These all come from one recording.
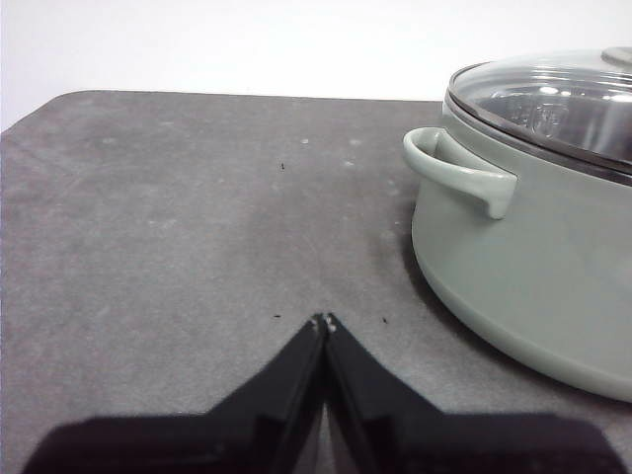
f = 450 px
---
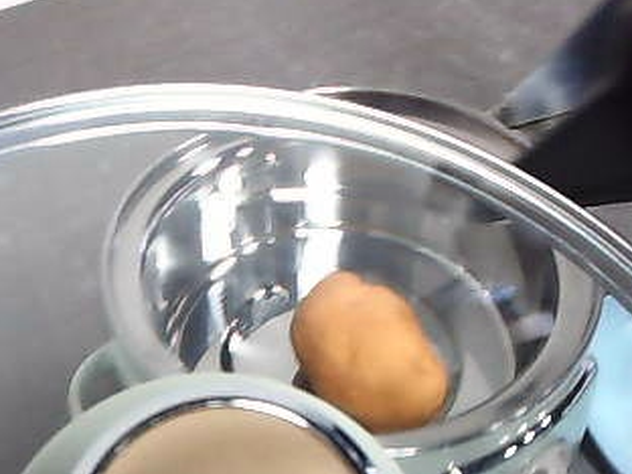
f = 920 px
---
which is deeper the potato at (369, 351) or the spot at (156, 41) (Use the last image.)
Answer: spot at (156, 41)
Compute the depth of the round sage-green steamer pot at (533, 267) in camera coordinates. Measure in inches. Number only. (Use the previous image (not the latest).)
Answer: 8.8
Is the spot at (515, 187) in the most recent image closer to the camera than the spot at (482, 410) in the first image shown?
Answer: yes
